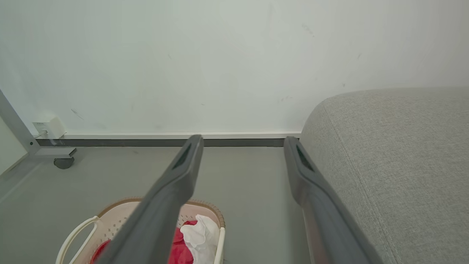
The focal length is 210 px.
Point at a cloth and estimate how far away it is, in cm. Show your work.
Position in the image: (202, 233)
Endpoints: (186, 246), (219, 233)
Apparent span = √((219 - 186)² + (246 - 233)²) = 35 px
Real span ≈ 6.8 cm
Distance = focal length · real span / apparent span = 210 · 6.8 / 35 = 40.8 cm
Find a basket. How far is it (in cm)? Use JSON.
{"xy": [108, 222], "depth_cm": 46.6}
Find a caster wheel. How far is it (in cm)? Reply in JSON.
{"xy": [63, 163], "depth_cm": 79.2}
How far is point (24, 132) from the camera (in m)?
0.741
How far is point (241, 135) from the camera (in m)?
0.797
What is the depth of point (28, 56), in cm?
70.4
